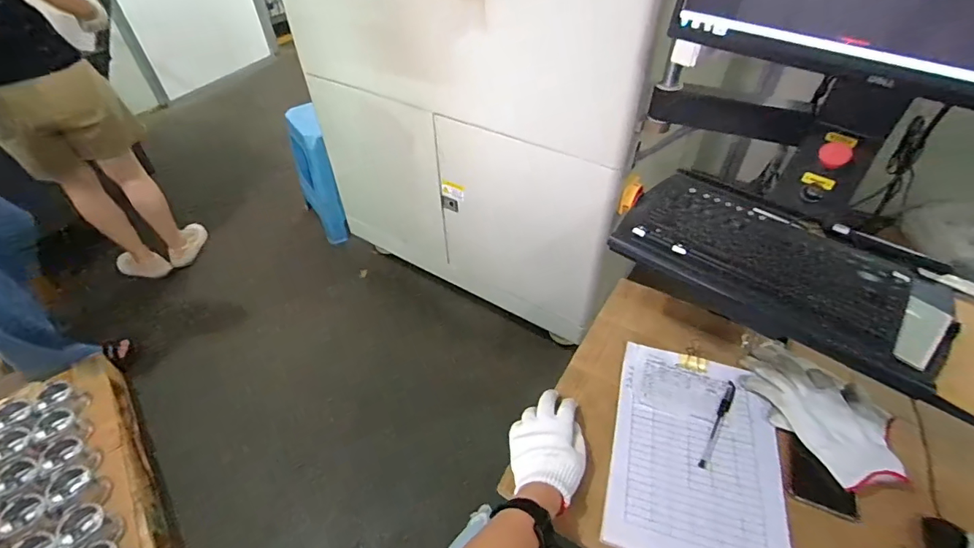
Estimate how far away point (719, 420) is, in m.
0.637
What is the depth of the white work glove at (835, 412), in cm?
63.5
